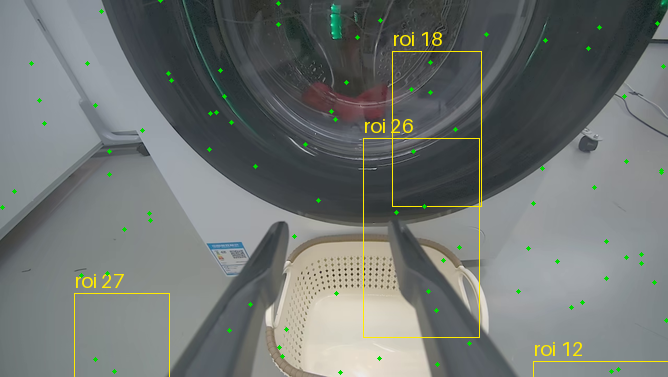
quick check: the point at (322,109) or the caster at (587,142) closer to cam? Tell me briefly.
The point at (322,109) is nearer the lens.
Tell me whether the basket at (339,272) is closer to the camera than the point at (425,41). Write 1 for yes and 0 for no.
0
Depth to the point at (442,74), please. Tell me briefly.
I'd say 12.1 in.
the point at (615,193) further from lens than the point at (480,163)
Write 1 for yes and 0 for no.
1
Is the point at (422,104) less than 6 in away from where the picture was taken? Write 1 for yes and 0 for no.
0
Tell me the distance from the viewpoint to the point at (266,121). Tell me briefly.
It's 12.0 in away.
